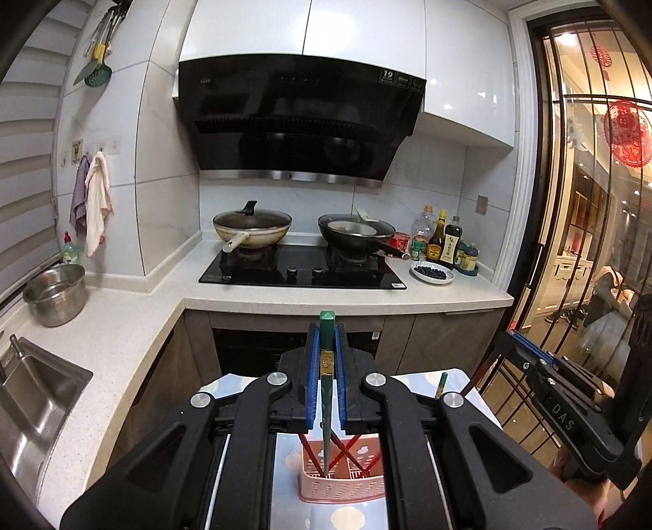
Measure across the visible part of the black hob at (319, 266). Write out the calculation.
Real span ≈ 75.5 cm
Edge pixels: (211, 263), (391, 269)
Apparent span = sqrt((391 - 211)^2 + (269 - 263)^2) = 180 px
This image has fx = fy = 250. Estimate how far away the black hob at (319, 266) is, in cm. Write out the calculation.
Depth = focal length * real span / apparent span = 250 * 75.5 / 180 = 104.9 cm
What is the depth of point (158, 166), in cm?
67.4
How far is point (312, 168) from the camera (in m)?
1.09
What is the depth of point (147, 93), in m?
0.48
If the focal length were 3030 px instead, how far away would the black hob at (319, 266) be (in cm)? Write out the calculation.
Depth = focal length * real span / apparent span = 3030 * 75.5 / 180 = 1270.9 cm
